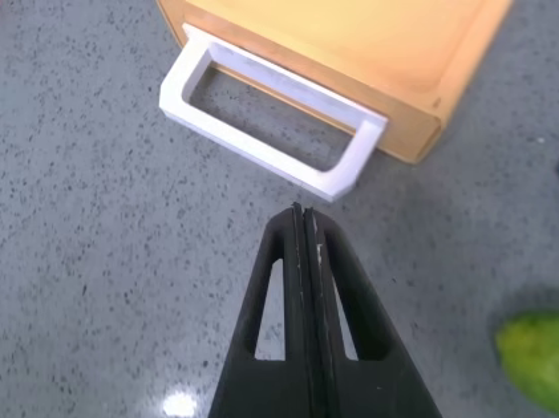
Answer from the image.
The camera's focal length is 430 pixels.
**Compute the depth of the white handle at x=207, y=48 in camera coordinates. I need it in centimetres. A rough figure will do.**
Approx. 29cm.

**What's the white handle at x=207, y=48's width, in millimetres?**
Approx. 59mm.

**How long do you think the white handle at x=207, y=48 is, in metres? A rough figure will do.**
Approx. 0.14m.

